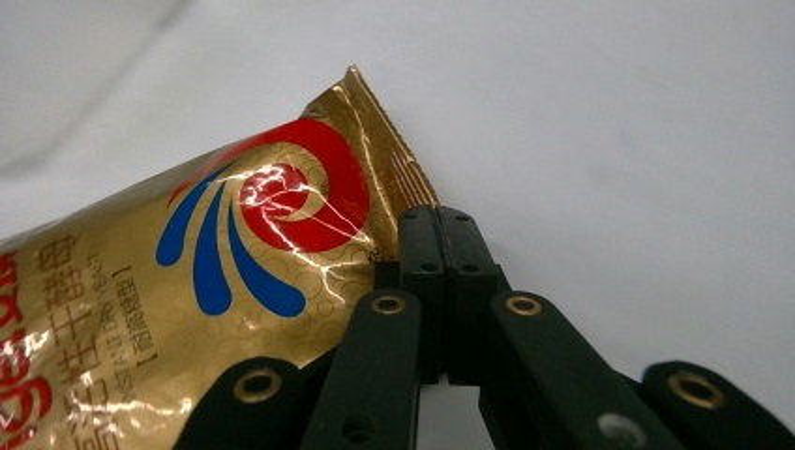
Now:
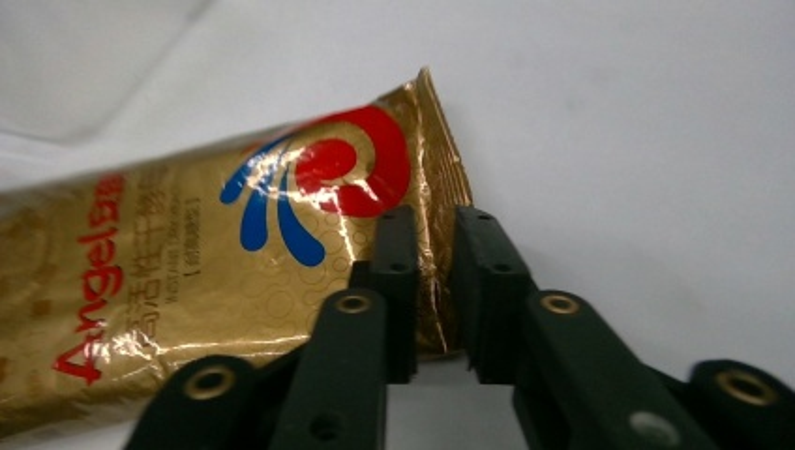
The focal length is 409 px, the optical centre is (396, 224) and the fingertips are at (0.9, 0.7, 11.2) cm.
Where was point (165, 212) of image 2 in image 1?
[88, 293]
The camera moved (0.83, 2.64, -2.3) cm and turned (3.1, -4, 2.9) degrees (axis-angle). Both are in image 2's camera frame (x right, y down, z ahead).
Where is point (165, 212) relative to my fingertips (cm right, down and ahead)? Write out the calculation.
In image 1: (88, 293)
Lens distortion: small
Without the rotation = (88, 293) rotated by (-3.1, 4, -2.9) degrees = (132, 326)
Disparity in y = 326 - 212 = 114 px
Pixels from centre = 326 - 224 = 102 px
Depth = (focal length · move down - pixels from centre · move ahead) / disparity = (409 · 2.64 - 102 · (-2.3)) / 114 = (1079.76 - (-234.6)) / 114 = 1314.36 / 114 = 11.5 cm
Right of the camera = (x - centre x) · depth / focal length = (165 - 396) · 11.5 / 409 = -6.5 cm
Down from the camera = (y - centre y) · depth / focal length = (212 - 224) · 11.5 / 409 = -0.3 cm
From the fingertips = (right, down, depth) - fingertips = (-6.5, -0.3, 11.5) - (0.9, 0.7, 11.2) = (-7.4, -1.0, 0.3) cm
Is that point where the fingertips would close? no
